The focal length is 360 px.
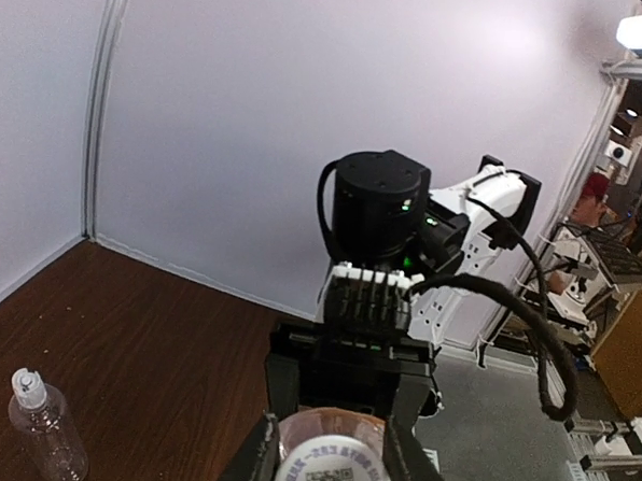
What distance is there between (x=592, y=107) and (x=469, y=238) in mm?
534

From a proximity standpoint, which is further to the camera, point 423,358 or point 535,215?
point 535,215

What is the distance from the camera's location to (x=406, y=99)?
0.62 metres

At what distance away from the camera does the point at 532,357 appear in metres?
0.86

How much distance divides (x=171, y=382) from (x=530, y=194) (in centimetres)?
59.8

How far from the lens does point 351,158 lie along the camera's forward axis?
0.24 metres

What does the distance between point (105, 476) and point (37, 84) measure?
0.64 m

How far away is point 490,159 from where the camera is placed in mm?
460

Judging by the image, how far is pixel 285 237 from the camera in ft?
2.47

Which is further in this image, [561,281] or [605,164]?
[561,281]

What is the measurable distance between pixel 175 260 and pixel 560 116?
898 mm

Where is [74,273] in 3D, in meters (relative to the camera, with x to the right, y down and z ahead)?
(-0.515, 0.068, 0.636)

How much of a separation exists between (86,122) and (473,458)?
103.7 centimetres

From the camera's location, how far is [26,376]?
0.24 metres

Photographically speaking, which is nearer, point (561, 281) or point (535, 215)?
point (535, 215)

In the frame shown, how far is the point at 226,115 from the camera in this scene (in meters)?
0.67

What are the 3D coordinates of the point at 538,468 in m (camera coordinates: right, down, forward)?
(0.418, 0.440, 0.516)

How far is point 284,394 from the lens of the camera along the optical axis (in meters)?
0.18

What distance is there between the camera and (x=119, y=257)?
735 millimetres

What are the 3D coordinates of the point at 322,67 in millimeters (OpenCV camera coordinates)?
(2, -317, 611)

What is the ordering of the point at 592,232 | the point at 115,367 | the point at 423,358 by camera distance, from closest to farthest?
the point at 423,358 → the point at 115,367 → the point at 592,232

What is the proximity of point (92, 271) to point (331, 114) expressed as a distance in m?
0.59

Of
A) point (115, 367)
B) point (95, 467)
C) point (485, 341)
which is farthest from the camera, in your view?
point (485, 341)
